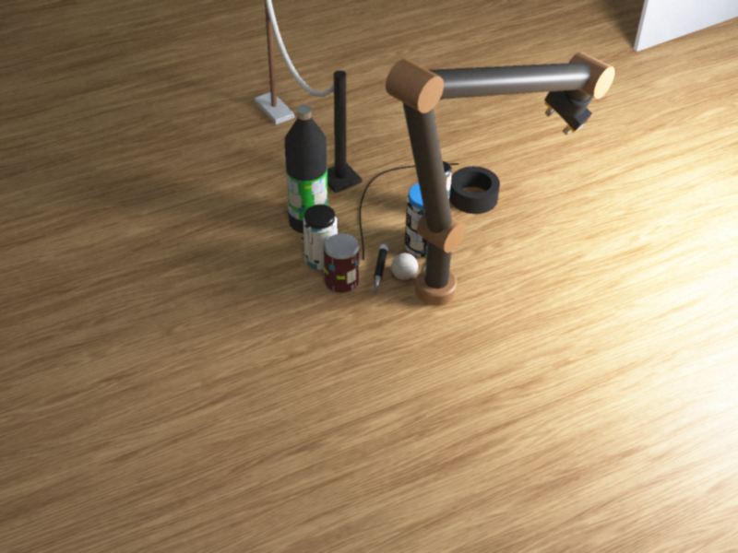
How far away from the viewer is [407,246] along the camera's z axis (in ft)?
7.502

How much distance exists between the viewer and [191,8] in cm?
296.8

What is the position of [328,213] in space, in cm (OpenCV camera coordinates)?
(-8.4, -13.2, 218.2)

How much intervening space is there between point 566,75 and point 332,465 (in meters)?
0.840

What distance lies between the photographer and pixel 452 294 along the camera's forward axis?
2184 millimetres

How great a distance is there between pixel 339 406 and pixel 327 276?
0.312m

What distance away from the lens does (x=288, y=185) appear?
2263mm

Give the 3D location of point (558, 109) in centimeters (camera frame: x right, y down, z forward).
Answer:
(38.6, -34.1, 213.2)

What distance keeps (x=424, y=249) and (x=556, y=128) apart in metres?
0.583

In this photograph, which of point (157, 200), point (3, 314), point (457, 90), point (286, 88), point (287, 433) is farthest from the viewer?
point (286, 88)

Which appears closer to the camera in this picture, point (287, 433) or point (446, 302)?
point (287, 433)

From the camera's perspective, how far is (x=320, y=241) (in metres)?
2.187

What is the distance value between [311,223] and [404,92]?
1.690ft

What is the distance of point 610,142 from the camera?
257.7cm

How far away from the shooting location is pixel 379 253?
227.1 centimetres

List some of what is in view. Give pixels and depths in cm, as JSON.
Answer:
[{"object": "bottle", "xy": [304, 167], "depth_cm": 219.5}, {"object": "marker", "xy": [380, 264], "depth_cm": 224.5}]

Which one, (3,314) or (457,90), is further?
(3,314)

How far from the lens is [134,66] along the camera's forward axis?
2768 mm
